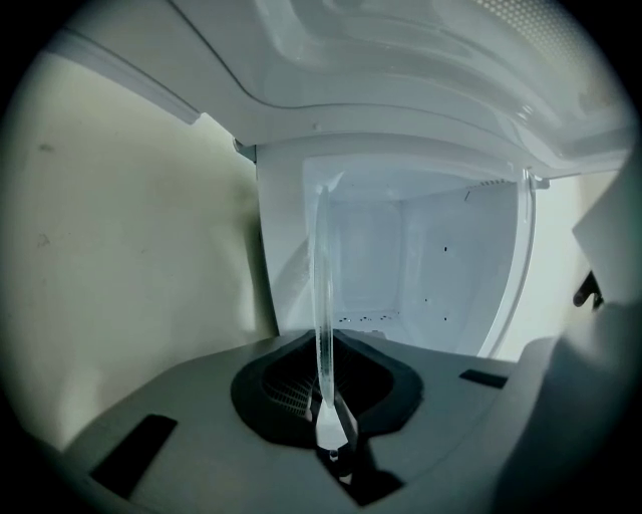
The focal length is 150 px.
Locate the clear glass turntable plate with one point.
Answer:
[323,301]

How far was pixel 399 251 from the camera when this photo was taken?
345 millimetres

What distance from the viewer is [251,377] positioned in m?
0.05

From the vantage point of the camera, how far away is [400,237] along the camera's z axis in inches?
13.25

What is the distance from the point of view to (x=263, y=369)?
57mm

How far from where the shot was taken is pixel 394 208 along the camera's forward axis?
31.6cm
